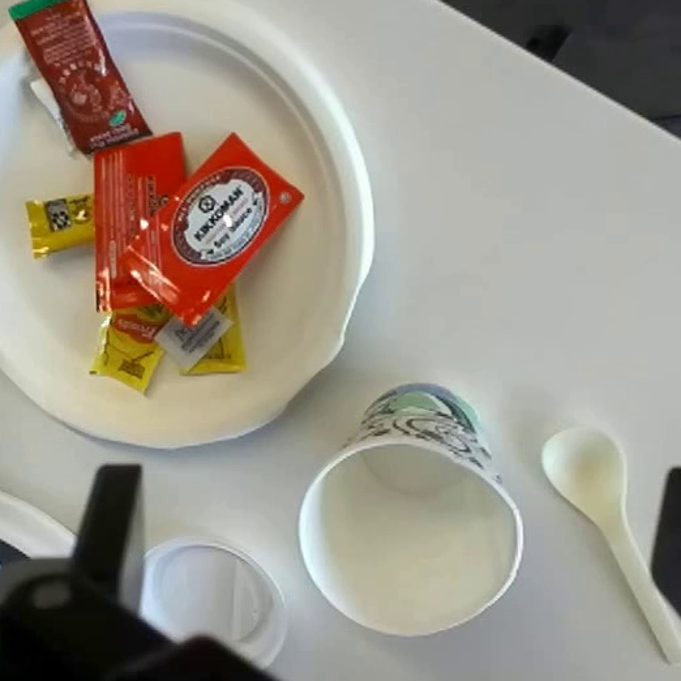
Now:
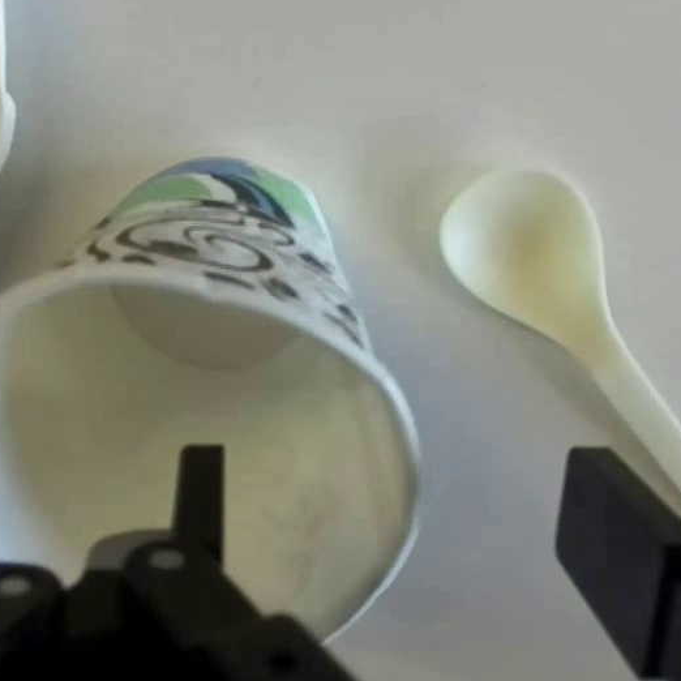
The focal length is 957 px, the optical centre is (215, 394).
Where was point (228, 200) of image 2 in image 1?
[448, 413]
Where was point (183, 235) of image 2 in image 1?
[435, 429]
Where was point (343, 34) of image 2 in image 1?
[514, 342]
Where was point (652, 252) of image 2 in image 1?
[654, 487]
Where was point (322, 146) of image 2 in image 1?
[490, 392]
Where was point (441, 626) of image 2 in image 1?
out of view
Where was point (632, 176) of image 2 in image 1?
[648, 445]
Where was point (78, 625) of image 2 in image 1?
on the gripper
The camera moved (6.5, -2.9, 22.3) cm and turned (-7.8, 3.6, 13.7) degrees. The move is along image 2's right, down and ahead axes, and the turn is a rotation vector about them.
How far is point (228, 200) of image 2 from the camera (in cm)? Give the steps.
In image 1: (448, 413)
Lens distortion: small
Without the rotation = (448, 413) rotated by (7.8, -3.6, -13.7) degrees = (370, 235)
Disparity in x = 370 - 228 = 142 px
Pixels from centre = 370 - 215 = 155 px
Depth = (focal length * move right - pixels from centre * move ahead) / disparity = (957 * 6.5 - 155 * 22.3) / 142 = (6220.5 - 3456.5) / 142 = 2764 / 142 = 19.5 cm
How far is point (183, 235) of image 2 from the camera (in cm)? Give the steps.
In image 1: (435, 429)
Lens distortion: small
Without the rotation = (435, 429) rotated by (7.8, -3.6, -13.7) degrees = (361, 254)
Disparity in x = 361 - 183 = 178 px
Pixels from centre = 361 - 215 = 146 px
Depth = (focal length * move right - pixels from centre * move ahead) / disparity = (957 * 6.5 - 146 * 22.3) / 178 = (6220.5 - 3255.8) / 178 = 2964.7 / 178 = 16.7 cm
